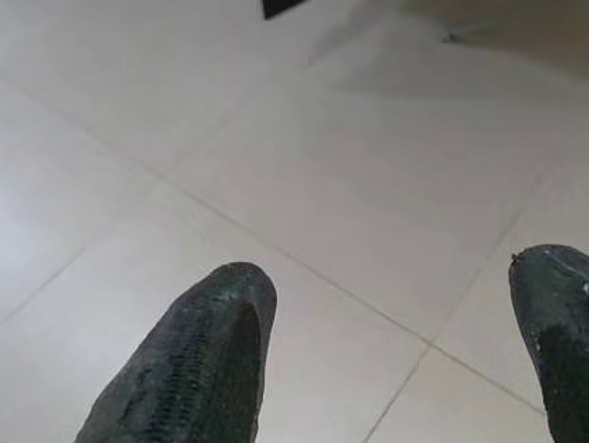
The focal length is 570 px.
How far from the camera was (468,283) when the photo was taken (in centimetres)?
82.8

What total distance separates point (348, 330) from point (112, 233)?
43.3cm

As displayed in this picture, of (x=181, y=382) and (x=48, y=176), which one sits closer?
(x=181, y=382)

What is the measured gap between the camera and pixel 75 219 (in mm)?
1005

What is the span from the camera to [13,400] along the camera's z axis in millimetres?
871

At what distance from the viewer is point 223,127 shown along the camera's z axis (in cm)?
106.4

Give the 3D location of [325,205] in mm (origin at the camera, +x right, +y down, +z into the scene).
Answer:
(52, -26, 933)

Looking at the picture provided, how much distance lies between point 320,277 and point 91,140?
53.5 cm

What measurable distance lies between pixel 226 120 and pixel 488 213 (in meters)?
0.508

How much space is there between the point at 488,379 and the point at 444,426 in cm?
9.0

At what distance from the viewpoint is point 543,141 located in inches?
36.49

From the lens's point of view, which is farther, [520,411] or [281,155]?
[281,155]

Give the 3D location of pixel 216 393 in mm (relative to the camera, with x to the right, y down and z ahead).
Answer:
(-9, 20, 68)

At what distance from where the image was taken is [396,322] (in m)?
0.820

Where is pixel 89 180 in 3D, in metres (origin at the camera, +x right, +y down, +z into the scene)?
(-0.360, -0.073, 1.046)

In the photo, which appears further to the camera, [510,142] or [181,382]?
[510,142]

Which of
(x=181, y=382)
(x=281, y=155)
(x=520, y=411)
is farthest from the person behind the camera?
(x=281, y=155)

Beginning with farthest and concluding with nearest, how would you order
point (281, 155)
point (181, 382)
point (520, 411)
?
point (281, 155) > point (520, 411) > point (181, 382)

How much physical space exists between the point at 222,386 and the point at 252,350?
0.015 meters

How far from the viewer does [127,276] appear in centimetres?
92.8

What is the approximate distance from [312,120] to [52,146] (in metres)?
0.491

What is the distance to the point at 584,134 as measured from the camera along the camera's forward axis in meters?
0.920

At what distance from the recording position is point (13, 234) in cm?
101.1
